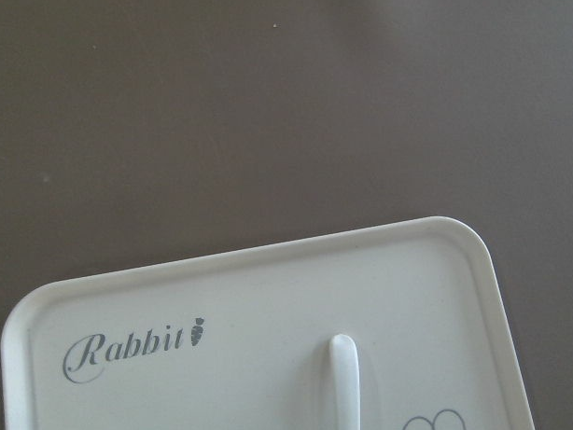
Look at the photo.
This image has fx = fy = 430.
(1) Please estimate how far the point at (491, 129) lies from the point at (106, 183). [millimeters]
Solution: Approximately 272 millimetres.
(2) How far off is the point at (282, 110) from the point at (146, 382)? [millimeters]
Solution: It's about 199 millimetres.
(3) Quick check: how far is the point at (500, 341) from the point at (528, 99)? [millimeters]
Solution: About 178 millimetres.
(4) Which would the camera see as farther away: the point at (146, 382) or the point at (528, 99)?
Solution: Farther: the point at (528, 99)
